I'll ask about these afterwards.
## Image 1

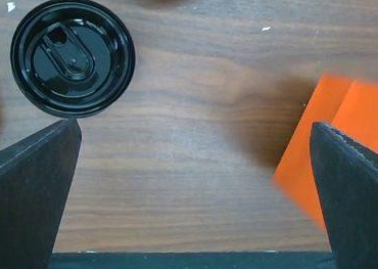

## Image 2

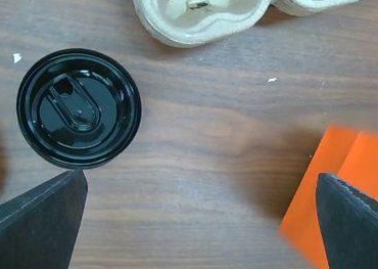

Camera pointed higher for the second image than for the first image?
yes
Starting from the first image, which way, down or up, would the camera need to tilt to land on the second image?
up
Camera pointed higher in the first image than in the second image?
no
